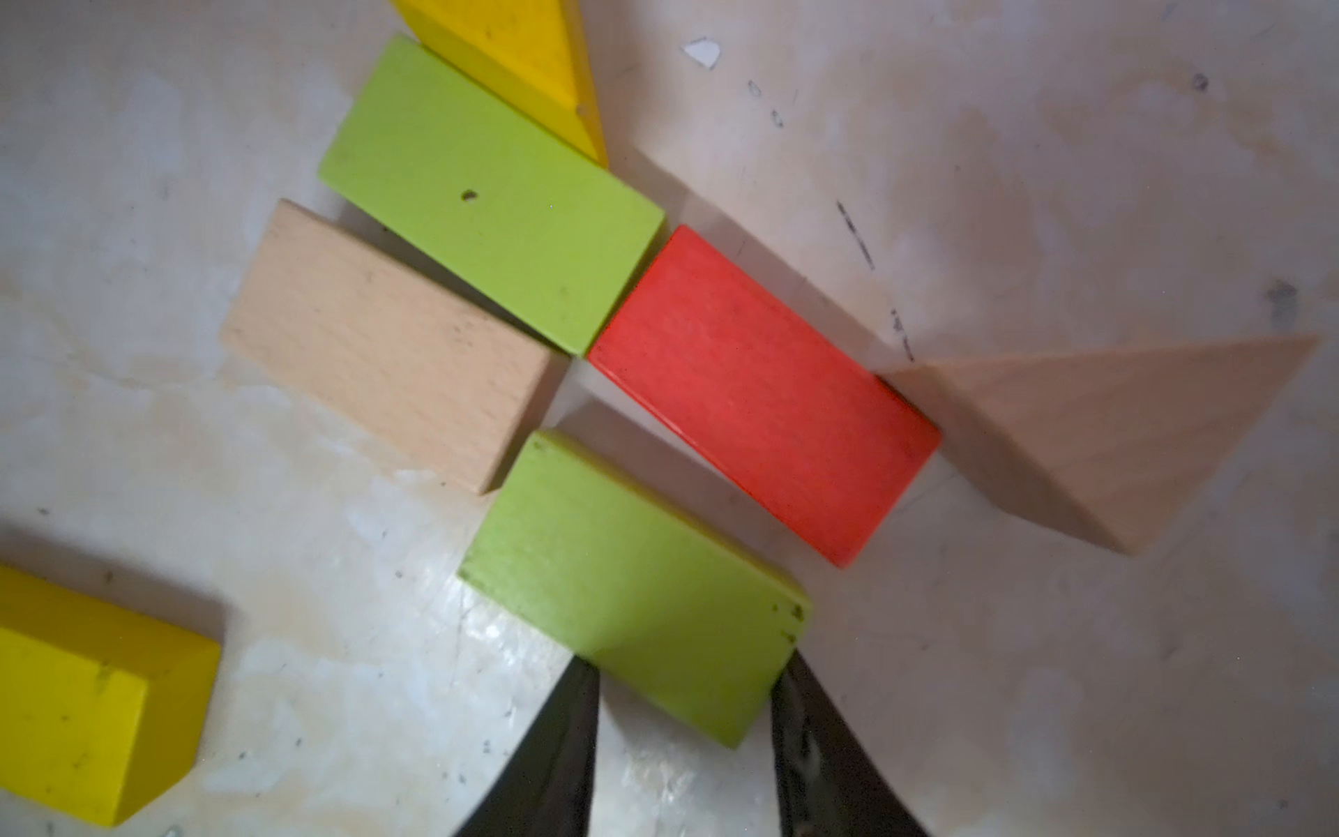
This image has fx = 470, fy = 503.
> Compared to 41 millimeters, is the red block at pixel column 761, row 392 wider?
No.
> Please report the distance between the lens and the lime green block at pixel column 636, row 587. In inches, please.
That's 3.4 inches.
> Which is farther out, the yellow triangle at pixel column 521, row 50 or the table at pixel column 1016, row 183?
That's the table.
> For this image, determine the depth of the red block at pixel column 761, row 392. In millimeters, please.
Around 86 millimeters.
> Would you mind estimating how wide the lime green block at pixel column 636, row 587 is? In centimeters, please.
About 3.1 centimeters.
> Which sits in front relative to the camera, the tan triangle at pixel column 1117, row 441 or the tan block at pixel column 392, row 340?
Looks like the tan triangle.
